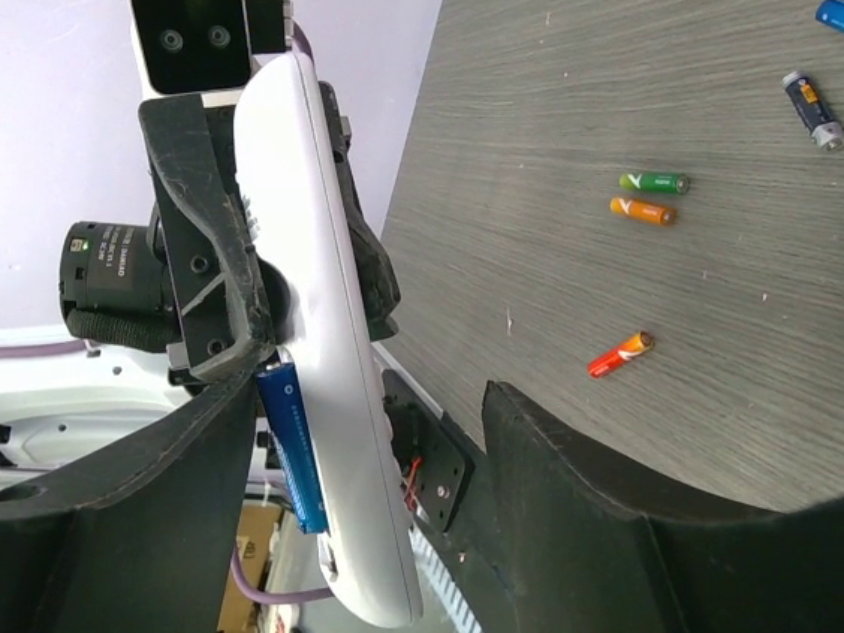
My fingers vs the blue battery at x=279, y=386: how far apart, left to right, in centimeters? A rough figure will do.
left by 2 centimeters
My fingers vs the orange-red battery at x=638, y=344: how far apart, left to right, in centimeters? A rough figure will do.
right by 14 centimeters
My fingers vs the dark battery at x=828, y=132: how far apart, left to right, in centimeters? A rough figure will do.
right by 19 centimeters
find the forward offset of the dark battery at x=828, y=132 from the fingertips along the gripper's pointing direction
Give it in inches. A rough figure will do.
approximately 5 inches
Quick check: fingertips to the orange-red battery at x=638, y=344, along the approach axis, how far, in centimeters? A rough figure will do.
approximately 11 centimeters
